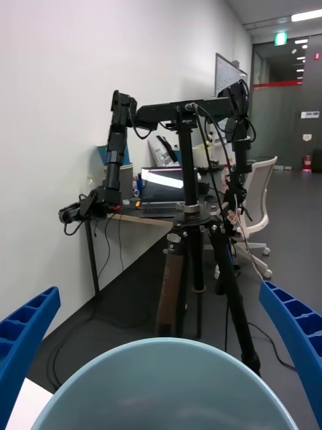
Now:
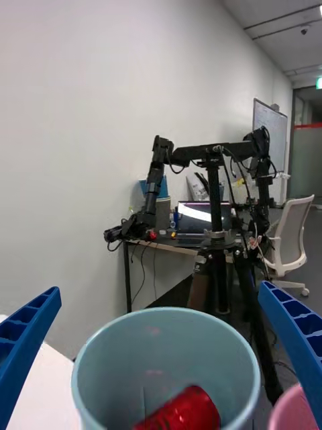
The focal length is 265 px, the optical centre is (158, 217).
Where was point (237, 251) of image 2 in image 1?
[214, 226]
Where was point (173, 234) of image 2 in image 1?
[137, 204]
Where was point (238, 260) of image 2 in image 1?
[215, 235]
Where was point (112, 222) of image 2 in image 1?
[67, 195]
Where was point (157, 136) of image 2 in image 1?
[116, 92]
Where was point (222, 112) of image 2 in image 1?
[183, 68]
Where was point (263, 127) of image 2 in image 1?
[241, 82]
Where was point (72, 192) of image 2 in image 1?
[19, 163]
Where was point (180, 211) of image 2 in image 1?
[143, 178]
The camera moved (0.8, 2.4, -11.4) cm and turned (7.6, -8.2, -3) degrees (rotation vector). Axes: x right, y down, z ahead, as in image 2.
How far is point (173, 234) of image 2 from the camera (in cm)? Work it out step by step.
Same point in image 1: (137, 204)
Lens distortion: small
Corrected for the turn = (137, 204) rotated by (-7.6, 8.2, 3) degrees = (175, 239)
Disparity in y = 239 − 234 = 5 px, too small to triangulate
Depth ≈ 177.3 cm
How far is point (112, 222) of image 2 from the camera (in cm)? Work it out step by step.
Same point in image 1: (67, 195)
Lens distortion: small
Corrected for the turn = (67, 195) rotated by (-7.6, 8.2, 3) degrees = (108, 227)
Disparity in y = 227 − 222 = 5 px, too small to triangulate
Depth ≈ 175.6 cm
